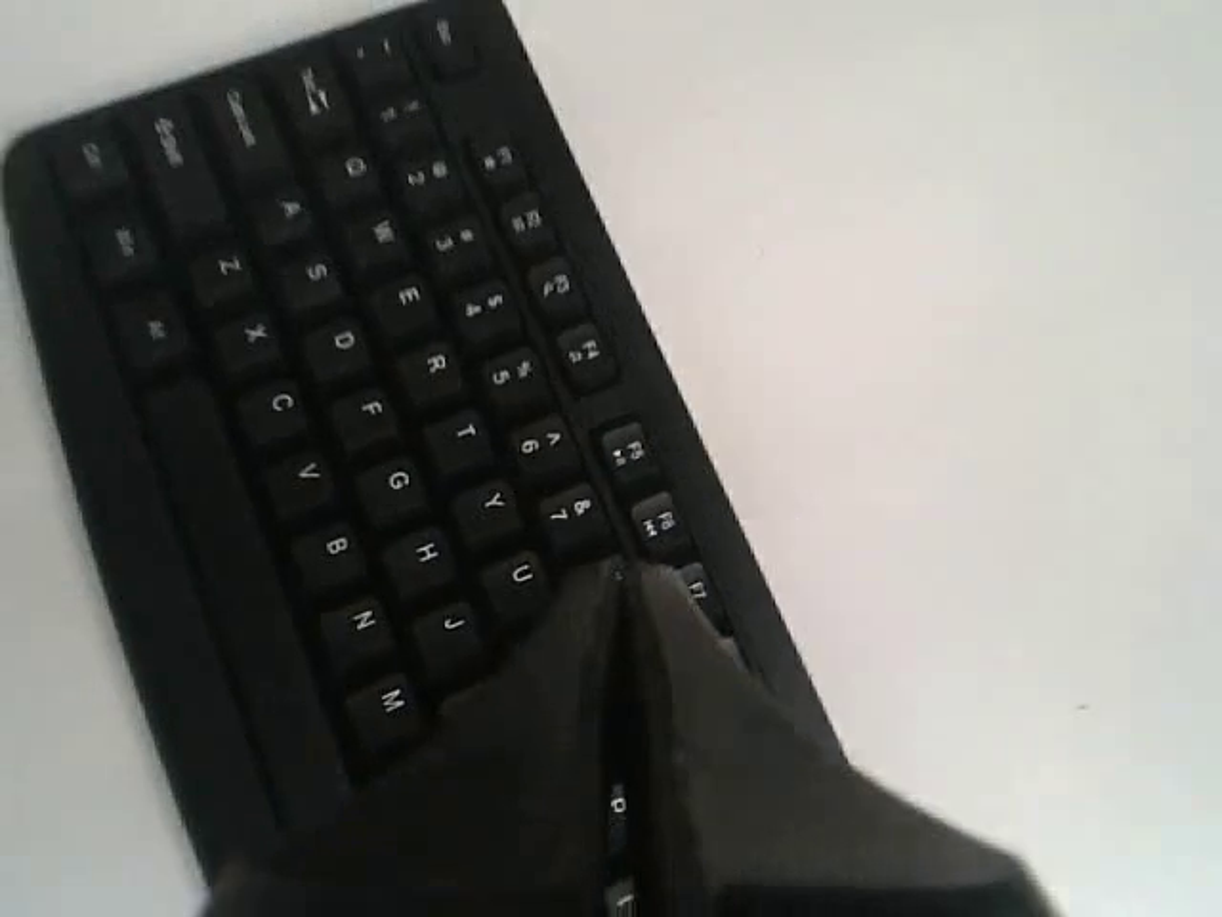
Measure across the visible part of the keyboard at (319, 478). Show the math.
Actual span: about 14.4 cm
Edges: (94, 552), (664, 366)
Span in pixels = sqrt((664 - 94)^2 + (552 - 366)^2) = 600 px
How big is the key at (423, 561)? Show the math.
Actual span: about 1.5 cm
Edges: (390, 577), (449, 550)
Span in pixels = sqrt((449 - 390)^2 + (577 - 550)^2) = 65 px
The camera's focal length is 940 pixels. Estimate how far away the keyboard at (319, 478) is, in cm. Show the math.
Depth = focal length * actual span / span in pixels = 940 * 14.4 / 600 = 22.6 cm
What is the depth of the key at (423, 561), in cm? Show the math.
Depth = focal length * actual span / span in pixels = 940 * 1.5 / 65 = 21.7 cm
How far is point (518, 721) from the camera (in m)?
0.077
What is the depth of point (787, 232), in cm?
27.5
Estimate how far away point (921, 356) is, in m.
0.272
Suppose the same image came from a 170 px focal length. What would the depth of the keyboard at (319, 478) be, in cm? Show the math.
Depth = focal length * actual span / span in pixels = 170 * 14.4 / 600 = 4.1 cm
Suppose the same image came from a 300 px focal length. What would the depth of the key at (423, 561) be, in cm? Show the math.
Depth = focal length * actual span / span in pixels = 300 * 1.5 / 65 = 6.9 cm
